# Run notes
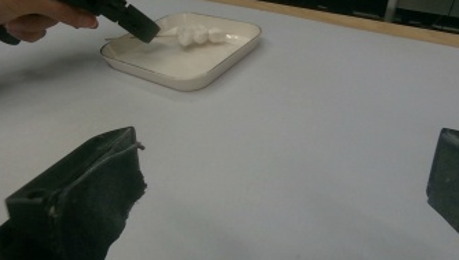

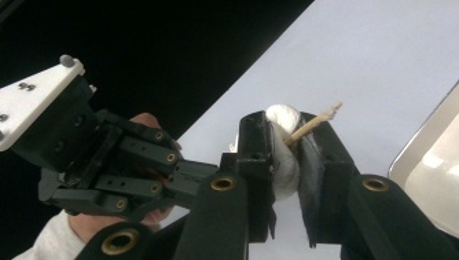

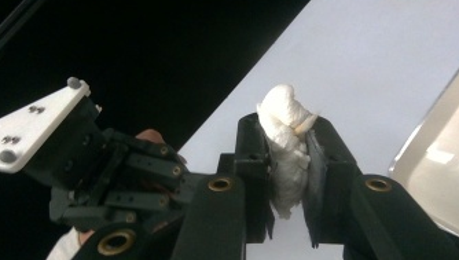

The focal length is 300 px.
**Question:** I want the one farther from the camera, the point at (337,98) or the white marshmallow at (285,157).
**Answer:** the point at (337,98)

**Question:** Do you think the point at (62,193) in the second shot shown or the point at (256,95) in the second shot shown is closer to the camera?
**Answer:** the point at (62,193) in the second shot shown

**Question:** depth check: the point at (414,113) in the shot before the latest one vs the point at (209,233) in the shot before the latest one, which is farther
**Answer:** the point at (414,113) in the shot before the latest one

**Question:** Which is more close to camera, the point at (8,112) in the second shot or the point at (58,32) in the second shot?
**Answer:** the point at (8,112) in the second shot

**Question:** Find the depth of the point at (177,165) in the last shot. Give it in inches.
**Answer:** approx. 8.3 inches

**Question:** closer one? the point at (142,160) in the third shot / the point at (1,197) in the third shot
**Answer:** the point at (142,160) in the third shot

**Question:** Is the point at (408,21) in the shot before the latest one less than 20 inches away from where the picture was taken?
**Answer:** yes

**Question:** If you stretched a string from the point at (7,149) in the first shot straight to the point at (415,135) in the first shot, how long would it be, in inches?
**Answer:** approx. 12.9 inches

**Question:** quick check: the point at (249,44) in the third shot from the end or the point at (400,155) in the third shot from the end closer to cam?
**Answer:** the point at (400,155) in the third shot from the end

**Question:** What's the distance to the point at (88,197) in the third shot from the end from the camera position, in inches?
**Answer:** approx. 2.7 inches

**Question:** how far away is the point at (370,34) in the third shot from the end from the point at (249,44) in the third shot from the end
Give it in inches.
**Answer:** approx. 6.5 inches

